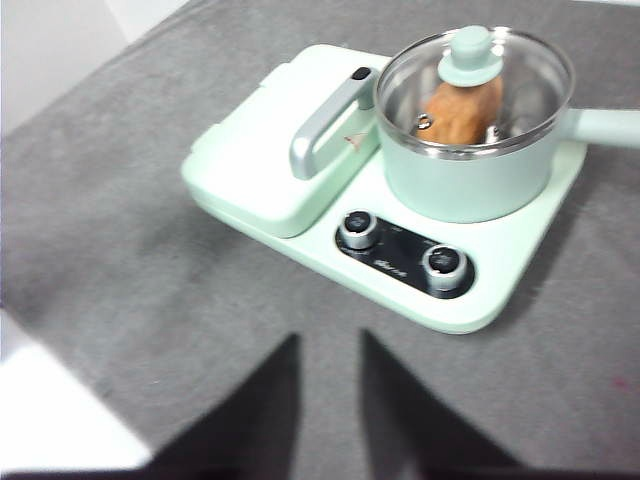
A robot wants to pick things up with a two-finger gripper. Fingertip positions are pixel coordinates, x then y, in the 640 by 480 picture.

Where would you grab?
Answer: [[411, 270], [480, 272]]

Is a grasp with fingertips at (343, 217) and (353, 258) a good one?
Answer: Yes

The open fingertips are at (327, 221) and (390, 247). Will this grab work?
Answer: Yes

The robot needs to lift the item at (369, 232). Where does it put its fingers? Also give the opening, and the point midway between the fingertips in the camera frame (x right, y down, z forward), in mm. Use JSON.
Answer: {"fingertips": [[333, 210], [386, 261]], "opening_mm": 81, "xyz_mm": [28, -4, 409]}

